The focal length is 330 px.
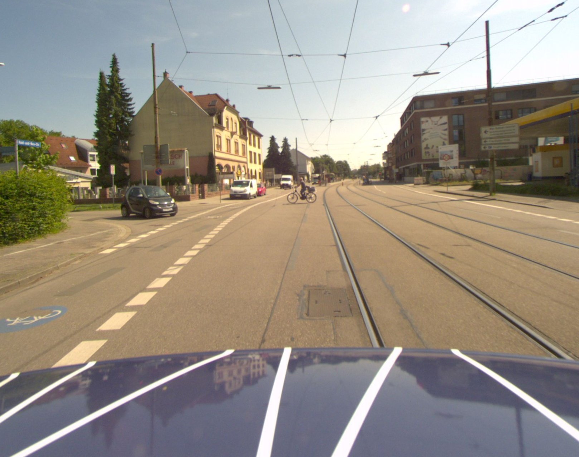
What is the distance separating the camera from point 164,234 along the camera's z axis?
10.9 m

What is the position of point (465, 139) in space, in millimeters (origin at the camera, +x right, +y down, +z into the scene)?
(34403, -17405, 61971)

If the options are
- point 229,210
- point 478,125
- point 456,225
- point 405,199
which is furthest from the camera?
point 478,125

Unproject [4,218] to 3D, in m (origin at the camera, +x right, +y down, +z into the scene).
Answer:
(-7.60, -0.30, 8.69)

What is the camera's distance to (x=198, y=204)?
25565 mm

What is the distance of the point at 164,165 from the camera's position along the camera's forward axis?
28.6 meters

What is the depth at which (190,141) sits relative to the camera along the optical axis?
1670 inches

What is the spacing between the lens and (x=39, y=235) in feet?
33.1

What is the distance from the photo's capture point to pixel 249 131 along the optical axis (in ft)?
191

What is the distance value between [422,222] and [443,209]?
440cm

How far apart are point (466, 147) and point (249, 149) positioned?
41884 mm

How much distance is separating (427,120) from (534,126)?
43.2 m

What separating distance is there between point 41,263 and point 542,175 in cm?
4110

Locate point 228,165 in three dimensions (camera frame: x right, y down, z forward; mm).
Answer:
(-9181, -9608, 48501)

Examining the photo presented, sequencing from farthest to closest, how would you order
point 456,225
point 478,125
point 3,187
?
point 478,125 > point 456,225 > point 3,187

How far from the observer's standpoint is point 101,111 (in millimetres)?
41741

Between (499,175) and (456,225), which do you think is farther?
(499,175)

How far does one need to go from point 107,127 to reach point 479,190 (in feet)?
140

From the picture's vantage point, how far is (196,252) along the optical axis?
7952mm

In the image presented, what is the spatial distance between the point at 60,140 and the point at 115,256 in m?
67.2

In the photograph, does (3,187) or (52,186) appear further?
(52,186)

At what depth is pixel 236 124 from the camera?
168ft

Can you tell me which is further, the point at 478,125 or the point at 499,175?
the point at 478,125
